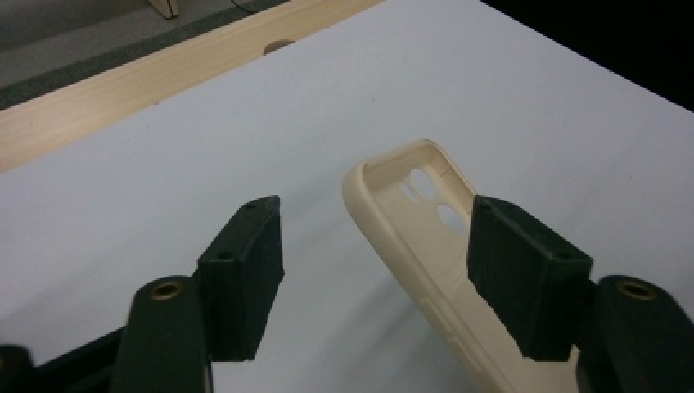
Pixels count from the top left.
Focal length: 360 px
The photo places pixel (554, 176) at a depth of 12.0 in.
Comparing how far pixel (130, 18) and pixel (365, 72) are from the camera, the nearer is pixel (365, 72).
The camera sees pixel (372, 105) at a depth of 13.1 in.
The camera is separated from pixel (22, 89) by 47.3 in.
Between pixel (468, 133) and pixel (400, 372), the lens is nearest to pixel (400, 372).
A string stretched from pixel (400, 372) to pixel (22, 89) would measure 62.2 in.
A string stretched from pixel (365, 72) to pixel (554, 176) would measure 7.8 in.
